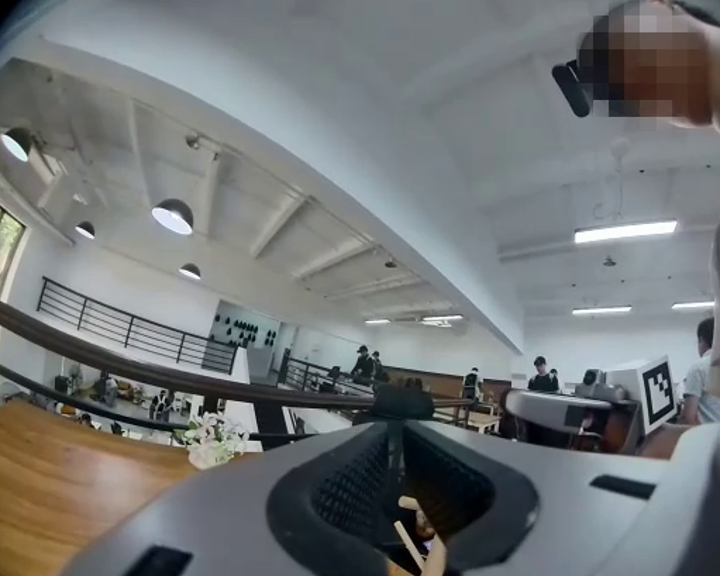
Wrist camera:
Which is at less depth: point (x=345, y=149) or point (x=431, y=324)? point (x=345, y=149)
what depth is point (x=382, y=414) at The depth is 3.0 ft.
Of point (x=517, y=344) and point (x=223, y=344), which is a longer way from the camera? Point (x=223, y=344) is deeper.
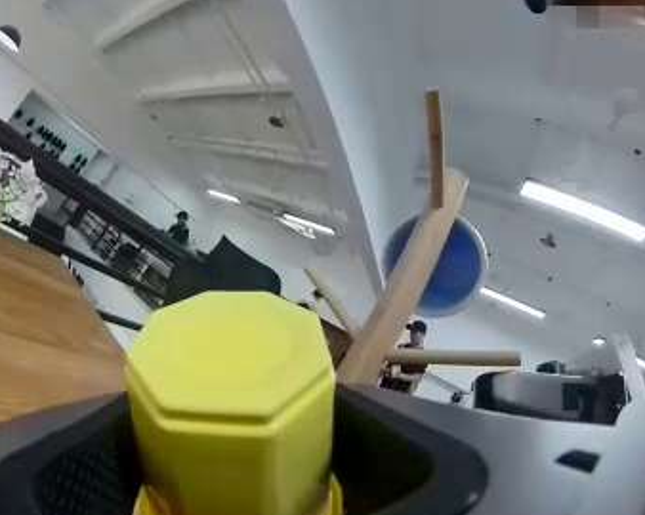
Which is at less depth: point (x=432, y=33) or point (x=163, y=29)? point (x=432, y=33)
what depth is point (x=424, y=187) at The depth is 13.4 ft.
Of point (x=75, y=149) and point (x=312, y=4), which is a longer way from the camera? Point (x=75, y=149) is deeper.
